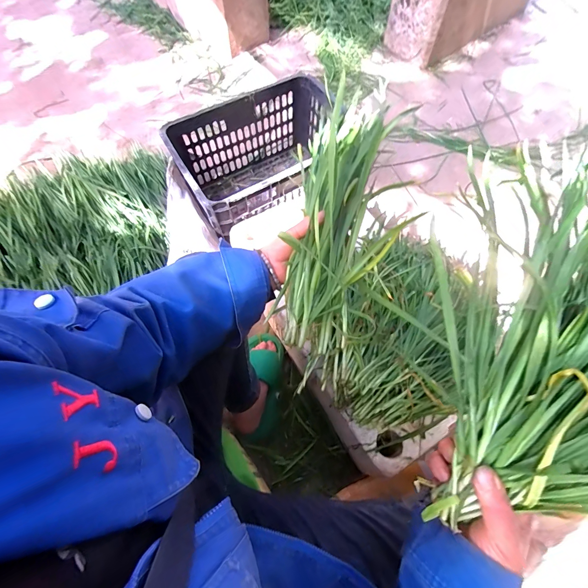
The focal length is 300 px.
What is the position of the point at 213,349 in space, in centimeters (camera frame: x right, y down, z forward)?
(-11.2, 7.7, 41.9)

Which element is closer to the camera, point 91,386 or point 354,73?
point 91,386

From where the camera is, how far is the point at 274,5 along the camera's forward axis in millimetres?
1455

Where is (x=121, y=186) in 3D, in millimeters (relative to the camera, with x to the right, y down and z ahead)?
(-485, -301, 844)

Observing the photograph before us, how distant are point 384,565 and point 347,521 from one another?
70 mm

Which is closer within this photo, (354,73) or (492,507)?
(492,507)

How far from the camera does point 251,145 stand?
1022 millimetres

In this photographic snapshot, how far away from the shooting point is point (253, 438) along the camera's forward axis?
721 mm

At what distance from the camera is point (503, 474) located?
25.1 cm

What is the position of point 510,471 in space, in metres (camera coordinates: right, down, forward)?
(0.179, 0.147, 0.248)

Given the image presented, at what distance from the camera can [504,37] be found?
140.6 cm

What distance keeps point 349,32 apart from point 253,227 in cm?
120.2

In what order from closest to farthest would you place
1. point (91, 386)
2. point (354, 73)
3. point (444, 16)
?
1. point (91, 386)
2. point (444, 16)
3. point (354, 73)

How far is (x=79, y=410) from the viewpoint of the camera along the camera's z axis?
18.8 centimetres

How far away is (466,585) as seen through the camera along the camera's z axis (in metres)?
0.242

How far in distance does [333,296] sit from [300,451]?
19.11 inches

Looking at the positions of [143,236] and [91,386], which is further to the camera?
[143,236]

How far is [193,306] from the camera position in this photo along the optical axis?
14.40 inches

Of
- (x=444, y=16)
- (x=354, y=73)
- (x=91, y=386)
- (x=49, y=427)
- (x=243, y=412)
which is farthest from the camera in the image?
(x=354, y=73)

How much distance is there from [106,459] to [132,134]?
1.292 metres

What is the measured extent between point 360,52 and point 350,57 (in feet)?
0.161

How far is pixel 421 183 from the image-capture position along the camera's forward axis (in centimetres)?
106.5

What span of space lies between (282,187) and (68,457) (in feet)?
2.417
